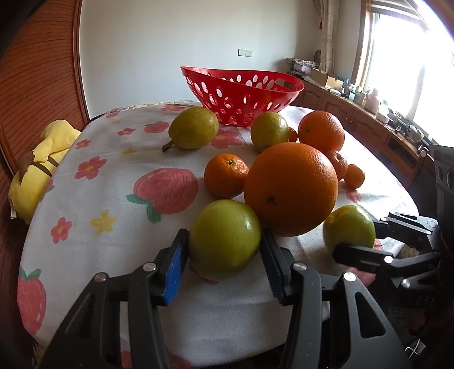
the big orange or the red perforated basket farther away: The red perforated basket
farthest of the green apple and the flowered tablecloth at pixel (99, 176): The flowered tablecloth
